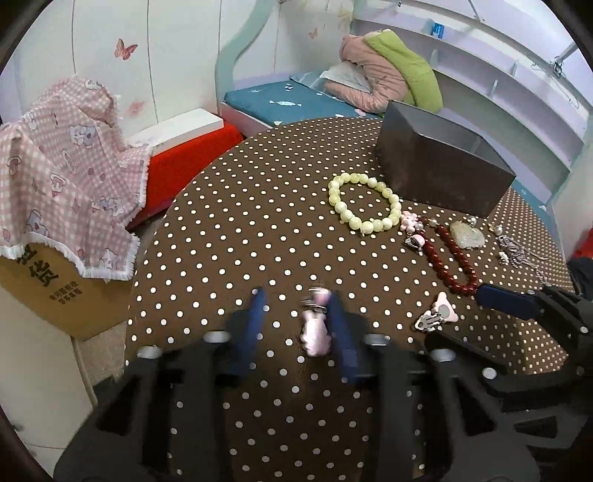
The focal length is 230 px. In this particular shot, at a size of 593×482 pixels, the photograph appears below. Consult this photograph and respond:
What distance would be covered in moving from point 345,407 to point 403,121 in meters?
0.217

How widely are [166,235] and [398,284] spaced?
0.553 feet

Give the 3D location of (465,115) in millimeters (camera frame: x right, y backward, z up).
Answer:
(1155, -1055, 844)

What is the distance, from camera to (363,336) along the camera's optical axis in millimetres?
82

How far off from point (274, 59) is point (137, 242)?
1.338m

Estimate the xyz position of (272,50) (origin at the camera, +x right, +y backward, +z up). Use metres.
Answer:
(-0.154, -1.070, 1.196)

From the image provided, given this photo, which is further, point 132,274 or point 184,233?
point 132,274

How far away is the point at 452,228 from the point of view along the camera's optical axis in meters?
0.172

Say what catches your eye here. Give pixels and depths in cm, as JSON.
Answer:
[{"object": "box", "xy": [441, 167], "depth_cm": 16.3}, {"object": "pink hair clip", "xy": [315, 330], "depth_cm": 11.8}, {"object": "counter", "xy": [230, 237], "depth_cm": 15.3}]

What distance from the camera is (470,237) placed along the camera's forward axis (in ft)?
0.541

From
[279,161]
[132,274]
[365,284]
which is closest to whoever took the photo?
[365,284]

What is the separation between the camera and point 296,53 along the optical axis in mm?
1182

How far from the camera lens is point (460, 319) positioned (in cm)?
12.5

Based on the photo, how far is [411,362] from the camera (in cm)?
6.5

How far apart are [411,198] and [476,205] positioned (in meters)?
0.085

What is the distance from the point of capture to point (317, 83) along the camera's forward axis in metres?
1.221

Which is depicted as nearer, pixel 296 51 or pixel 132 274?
pixel 132 274

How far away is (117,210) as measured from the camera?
2.196 feet
